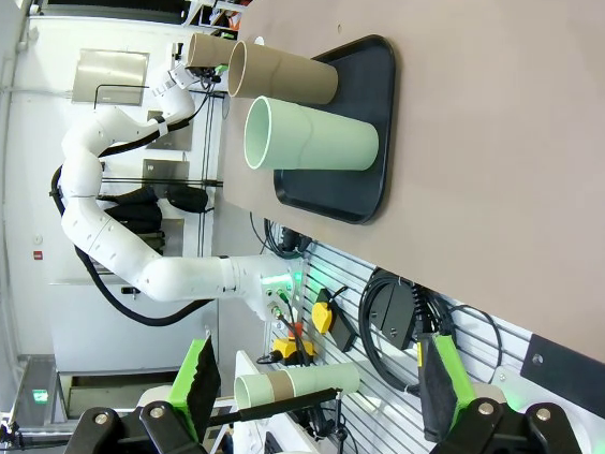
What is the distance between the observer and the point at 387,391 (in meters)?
0.687

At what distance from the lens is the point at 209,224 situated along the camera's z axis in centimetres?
429.3

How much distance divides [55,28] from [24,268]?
265.7 centimetres

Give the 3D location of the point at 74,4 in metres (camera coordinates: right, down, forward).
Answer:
(-2.531, -2.468, 3.248)

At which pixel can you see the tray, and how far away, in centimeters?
(337, 191), 58.8 centimeters

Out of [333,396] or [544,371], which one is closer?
[544,371]

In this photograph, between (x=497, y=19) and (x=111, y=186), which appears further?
(x=111, y=186)

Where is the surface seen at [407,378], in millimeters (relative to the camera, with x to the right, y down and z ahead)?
(188, 272, 644)

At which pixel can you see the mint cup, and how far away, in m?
(310, 133), 0.442 m

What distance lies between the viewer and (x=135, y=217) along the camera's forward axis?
363.6cm

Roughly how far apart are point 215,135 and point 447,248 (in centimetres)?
401.7

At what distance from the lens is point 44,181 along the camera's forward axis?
137.00 inches

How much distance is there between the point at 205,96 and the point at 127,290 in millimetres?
2267

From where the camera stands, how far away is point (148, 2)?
3.604 m

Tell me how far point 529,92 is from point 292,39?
0.561 metres

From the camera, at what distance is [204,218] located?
167.96 inches

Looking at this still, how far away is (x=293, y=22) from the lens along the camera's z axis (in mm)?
735

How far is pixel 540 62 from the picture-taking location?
28.1cm

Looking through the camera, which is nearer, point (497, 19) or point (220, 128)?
point (497, 19)
